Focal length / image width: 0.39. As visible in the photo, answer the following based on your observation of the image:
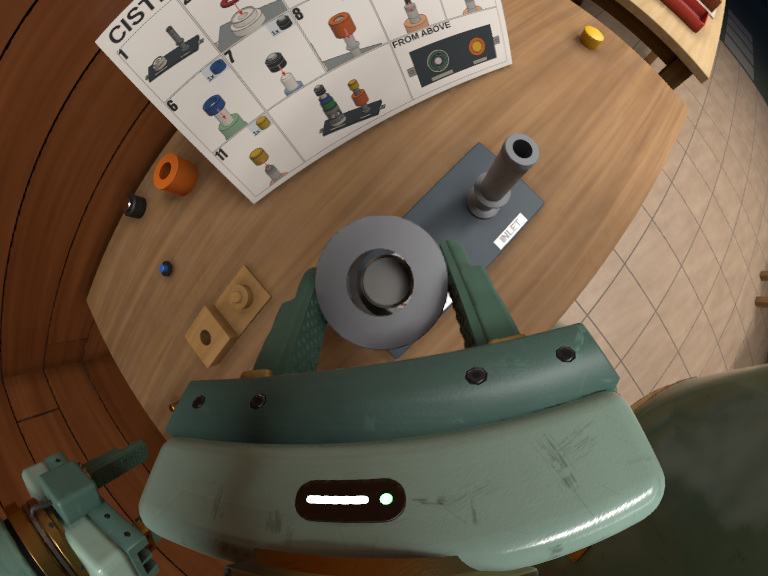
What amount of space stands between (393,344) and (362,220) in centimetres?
5.6

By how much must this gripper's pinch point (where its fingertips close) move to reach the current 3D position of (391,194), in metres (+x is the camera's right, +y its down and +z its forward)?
(0.009, -0.103, 0.194)

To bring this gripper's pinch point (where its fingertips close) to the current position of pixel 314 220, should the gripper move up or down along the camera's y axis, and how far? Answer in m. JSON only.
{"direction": "up", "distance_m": 0.075}

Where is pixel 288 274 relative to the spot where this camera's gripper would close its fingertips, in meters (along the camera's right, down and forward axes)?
(-0.121, -0.008, 0.211)

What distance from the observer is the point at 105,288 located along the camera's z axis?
418mm

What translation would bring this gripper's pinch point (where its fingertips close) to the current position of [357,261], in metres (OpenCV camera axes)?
(-0.017, -0.008, 0.037)

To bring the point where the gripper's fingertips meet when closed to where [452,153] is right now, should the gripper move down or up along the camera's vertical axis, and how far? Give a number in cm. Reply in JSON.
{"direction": "up", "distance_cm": 15.7}

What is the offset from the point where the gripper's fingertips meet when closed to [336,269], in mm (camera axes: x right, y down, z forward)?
(-21, 1, -22)

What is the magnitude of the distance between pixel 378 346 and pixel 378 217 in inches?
2.22

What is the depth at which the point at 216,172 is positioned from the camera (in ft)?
1.239

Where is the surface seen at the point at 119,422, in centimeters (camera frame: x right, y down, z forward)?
(-70.8, 36.0, 51.5)

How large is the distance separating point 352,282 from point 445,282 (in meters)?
0.082

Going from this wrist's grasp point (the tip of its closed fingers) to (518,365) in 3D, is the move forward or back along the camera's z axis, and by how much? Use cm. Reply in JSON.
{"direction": "back", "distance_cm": 9.6}

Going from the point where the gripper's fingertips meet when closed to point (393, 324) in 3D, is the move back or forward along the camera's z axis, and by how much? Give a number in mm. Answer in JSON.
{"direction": "back", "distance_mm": 25}

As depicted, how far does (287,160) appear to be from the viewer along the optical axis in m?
0.336

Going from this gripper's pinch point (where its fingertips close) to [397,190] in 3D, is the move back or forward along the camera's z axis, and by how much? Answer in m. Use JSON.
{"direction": "forward", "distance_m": 0.193}

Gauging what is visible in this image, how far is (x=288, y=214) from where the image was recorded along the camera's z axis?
363mm

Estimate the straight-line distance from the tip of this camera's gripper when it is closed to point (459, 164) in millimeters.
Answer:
237

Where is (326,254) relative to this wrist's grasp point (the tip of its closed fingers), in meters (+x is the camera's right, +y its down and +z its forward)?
(-0.026, -0.006, -0.022)

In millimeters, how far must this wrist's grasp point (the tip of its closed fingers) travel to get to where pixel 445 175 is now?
225
